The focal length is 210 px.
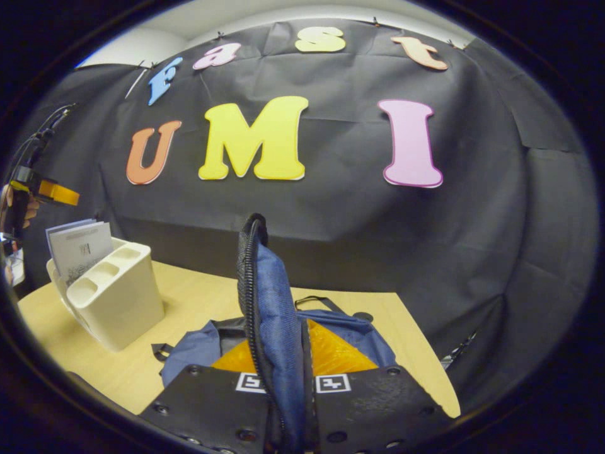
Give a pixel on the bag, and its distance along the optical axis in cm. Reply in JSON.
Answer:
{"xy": [271, 316], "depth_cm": 9.2}

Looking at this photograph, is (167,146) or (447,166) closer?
(447,166)

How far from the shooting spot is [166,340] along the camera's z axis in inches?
10.96

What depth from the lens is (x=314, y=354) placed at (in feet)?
0.287

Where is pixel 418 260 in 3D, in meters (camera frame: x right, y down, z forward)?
(0.350, 0.112, 0.528)

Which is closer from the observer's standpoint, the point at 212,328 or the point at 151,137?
the point at 212,328

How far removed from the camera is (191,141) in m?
0.576

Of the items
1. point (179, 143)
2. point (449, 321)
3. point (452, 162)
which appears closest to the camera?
point (452, 162)

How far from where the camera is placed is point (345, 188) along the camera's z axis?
0.518m

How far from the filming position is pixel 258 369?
0.065 meters

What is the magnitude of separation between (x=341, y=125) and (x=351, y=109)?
76 millimetres

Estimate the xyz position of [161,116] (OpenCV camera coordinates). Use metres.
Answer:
(-0.600, -0.549, 0.571)

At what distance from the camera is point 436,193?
0.464 m

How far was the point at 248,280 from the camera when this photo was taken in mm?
99

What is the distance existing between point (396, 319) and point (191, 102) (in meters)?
1.093

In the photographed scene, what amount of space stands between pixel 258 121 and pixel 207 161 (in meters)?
0.224

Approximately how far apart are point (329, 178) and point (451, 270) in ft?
1.622

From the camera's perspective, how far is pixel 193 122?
56.6 centimetres
